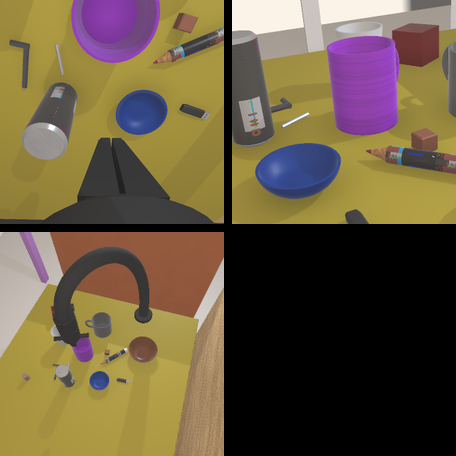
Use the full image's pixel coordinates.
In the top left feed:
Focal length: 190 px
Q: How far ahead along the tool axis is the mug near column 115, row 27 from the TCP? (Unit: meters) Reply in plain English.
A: Counting only the direction the gripper points, the mug near column 115, row 27 is ahead of the jaw tips by 0.209 m.
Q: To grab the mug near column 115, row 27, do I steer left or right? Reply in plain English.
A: The side of the gripper that the mug near column 115, row 27 is on is the right.
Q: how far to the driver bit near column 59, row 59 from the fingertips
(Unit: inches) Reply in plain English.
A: From the end effector fingertips to the driver bit near column 59, row 59 it is 8.7 in.
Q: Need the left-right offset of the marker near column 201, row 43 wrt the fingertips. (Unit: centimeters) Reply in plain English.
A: The left/right gap between the gripper fingers and the marker near column 201, row 43 measures 14.0 cm to the right.
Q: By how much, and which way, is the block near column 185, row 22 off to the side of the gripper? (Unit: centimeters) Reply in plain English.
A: The lateral shift required before the jaws line up with the block near column 185, row 22 is 11.1 cm to the right.
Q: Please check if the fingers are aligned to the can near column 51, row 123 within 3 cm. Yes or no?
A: No
